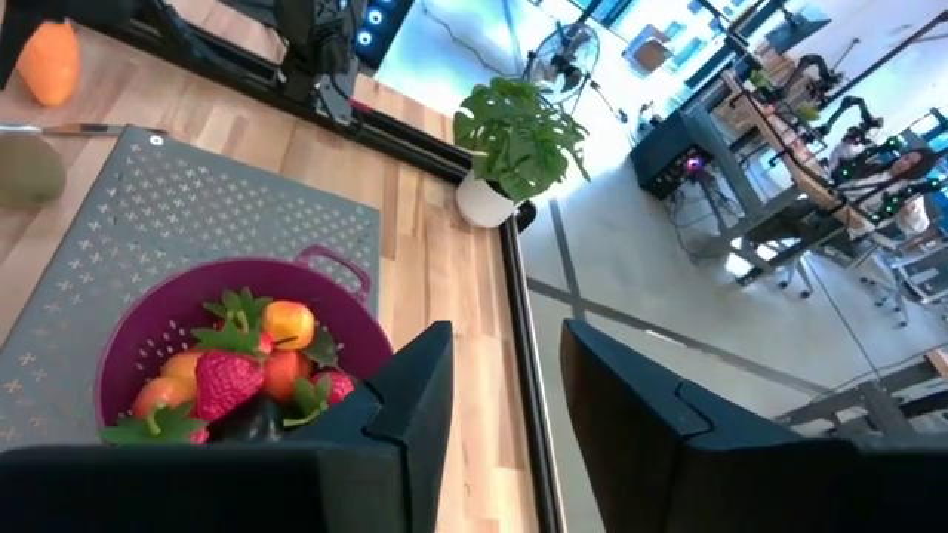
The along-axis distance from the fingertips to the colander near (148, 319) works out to 126 mm.
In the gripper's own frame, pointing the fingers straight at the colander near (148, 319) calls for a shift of 178 mm to the left and 59 mm down.
